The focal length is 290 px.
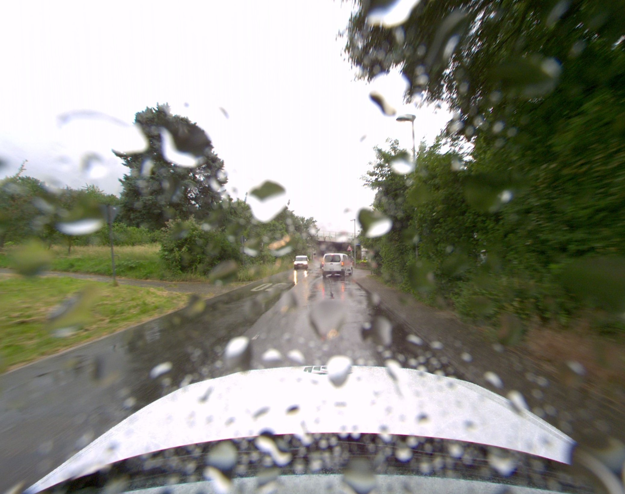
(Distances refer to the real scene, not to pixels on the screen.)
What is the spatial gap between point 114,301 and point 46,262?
15840 millimetres

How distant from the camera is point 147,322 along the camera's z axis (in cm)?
755

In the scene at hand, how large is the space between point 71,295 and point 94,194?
257ft

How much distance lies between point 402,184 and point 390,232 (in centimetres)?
248

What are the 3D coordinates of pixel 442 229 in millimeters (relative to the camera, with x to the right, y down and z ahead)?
(3208, -409, 7102)

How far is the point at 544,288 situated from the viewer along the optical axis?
4317mm

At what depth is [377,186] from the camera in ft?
35.2

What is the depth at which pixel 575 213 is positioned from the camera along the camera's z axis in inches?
145

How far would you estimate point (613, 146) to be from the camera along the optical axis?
10.3ft

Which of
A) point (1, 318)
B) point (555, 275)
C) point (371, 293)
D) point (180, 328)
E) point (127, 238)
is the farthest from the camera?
point (127, 238)

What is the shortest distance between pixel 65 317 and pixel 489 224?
953 centimetres

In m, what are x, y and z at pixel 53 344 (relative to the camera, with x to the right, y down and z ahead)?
(-4.85, 1.83, 5.66)

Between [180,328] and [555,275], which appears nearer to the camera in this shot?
[555,275]

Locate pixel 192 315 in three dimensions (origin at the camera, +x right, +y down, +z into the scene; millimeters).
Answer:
(-7182, 4059, 17742)

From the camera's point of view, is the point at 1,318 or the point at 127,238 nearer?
the point at 1,318

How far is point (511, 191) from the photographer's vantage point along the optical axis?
5508 millimetres

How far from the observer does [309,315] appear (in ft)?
24.4

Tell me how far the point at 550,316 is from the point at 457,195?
2893 mm

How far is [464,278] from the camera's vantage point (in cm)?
713

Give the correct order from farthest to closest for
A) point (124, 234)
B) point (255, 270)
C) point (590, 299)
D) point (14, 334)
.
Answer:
point (124, 234) → point (255, 270) → point (14, 334) → point (590, 299)

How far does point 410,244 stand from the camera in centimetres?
1032

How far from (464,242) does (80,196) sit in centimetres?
2951

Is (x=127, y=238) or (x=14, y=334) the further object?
(x=127, y=238)
